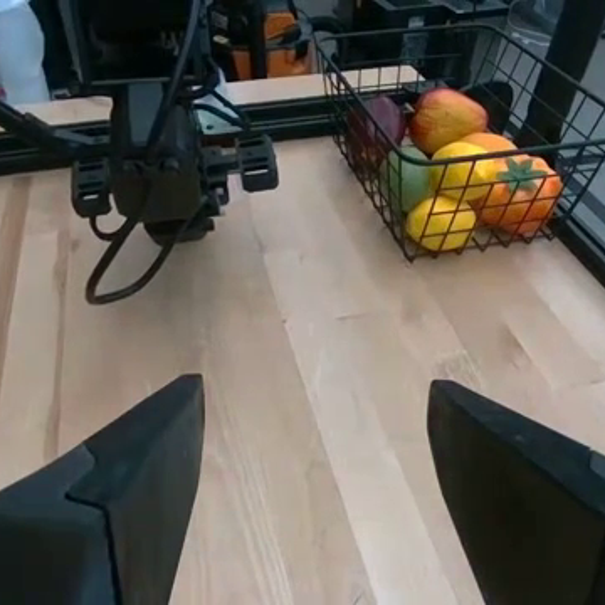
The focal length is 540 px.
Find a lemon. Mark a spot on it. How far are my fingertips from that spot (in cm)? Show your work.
Where the fingertips would meet: at (322, 398), depth ≈ 10.9 cm
Lemon: at (441, 220), depth ≈ 50.6 cm
Ahead = object depth - fingertip depth = 50.6 - 10.9 = 39.7 cm
Right of the fingertips ≈ 14.9 cm
Down from the fingertips ≈ -9.8 cm
Straight-line distance = sqrt(ahead^2 + right^2 + down^2) = sqrt(39.7^2 + 14.9^2 + (-9.8)^2) = 43.5 cm
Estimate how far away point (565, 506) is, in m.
0.065
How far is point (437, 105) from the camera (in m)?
0.606
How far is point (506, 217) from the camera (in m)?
0.524
